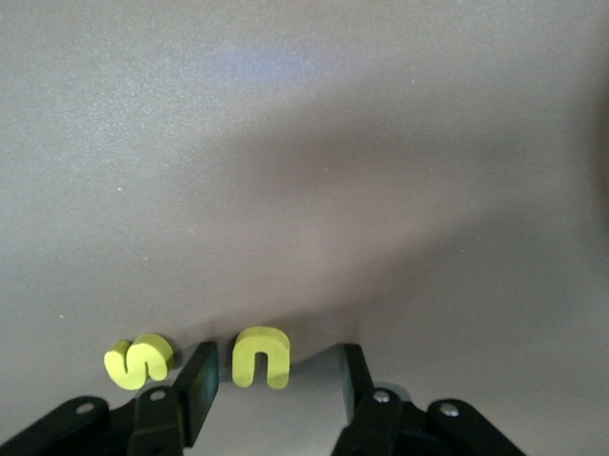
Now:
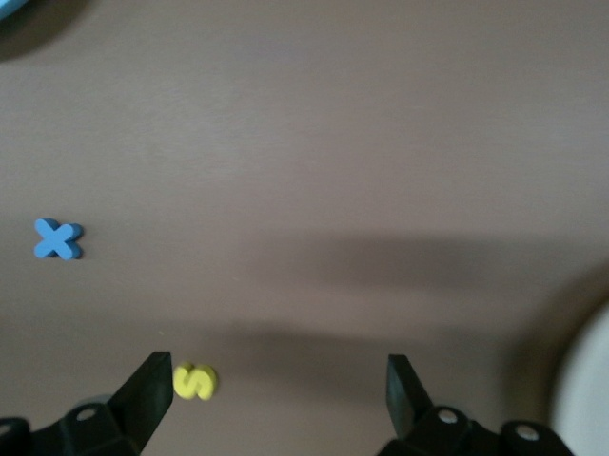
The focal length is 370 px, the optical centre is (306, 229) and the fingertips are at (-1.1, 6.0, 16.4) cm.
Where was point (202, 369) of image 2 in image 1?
[144, 342]
